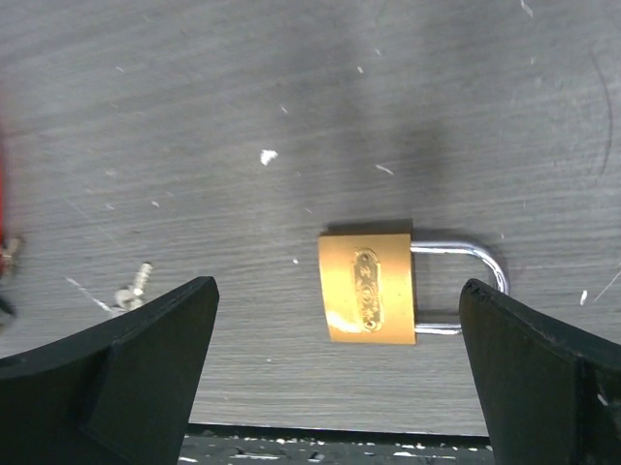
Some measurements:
How far does the camera sit from the surface at (505,153)? Give it in cm. Leave out the unit. 19.7
Compute the norm of the vector from the surface at (505,153) to the surface at (252,230). Give it in cm. Leave out the unit. 14.5
What distance is the surface at (238,288) from the camera at? Give it in cm. Leave out the unit. 27.0
Depth reading at the surface at (375,26)? Give it in cm. Leave out the unit. 19.6
Let me check the distance from the surface at (238,288) to the surface at (325,179). Give it in cm. Leave out the unit. 9.3
Work out how far the surface at (252,230) is from the camera's viewpoint. Give it in cm. Leave out the unit. 25.3
Is it the surface at (325,179) or the surface at (526,162) that's farther from the camera? surface at (325,179)
Quick sanity check: the surface at (129,282) more than 21cm out from the camera? (yes/no) yes
